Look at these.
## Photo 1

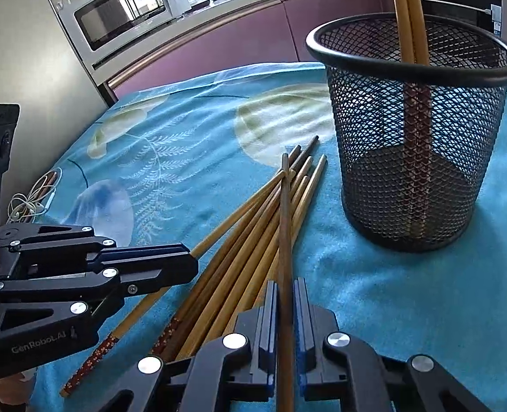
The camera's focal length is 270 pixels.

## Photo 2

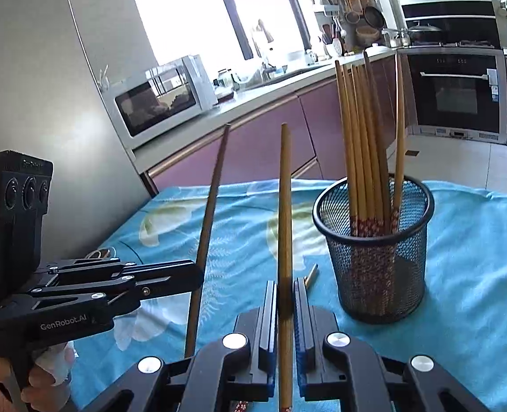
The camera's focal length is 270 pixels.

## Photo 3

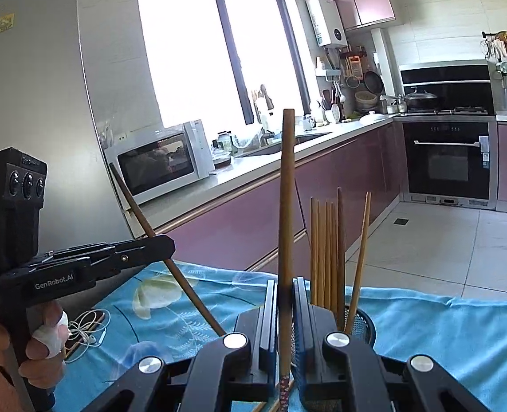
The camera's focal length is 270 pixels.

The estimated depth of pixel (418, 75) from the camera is 2023 millimetres.
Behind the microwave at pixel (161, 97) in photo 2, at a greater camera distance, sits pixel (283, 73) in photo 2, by 758 millimetres.
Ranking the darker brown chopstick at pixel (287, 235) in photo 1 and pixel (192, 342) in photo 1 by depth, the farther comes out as the darker brown chopstick at pixel (287, 235) in photo 1.
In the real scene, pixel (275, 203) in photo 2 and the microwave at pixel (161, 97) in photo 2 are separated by 750 millimetres, point to point.
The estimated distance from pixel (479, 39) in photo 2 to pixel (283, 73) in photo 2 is 1745 millimetres.
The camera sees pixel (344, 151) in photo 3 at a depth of 1550 millimetres.
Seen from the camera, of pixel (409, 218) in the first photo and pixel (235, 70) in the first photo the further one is pixel (235, 70) in the first photo.
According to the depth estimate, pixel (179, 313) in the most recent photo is 464 millimetres from the camera.
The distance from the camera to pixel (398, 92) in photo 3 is 2294 millimetres.
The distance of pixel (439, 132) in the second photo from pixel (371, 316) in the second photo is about 2379 millimetres.
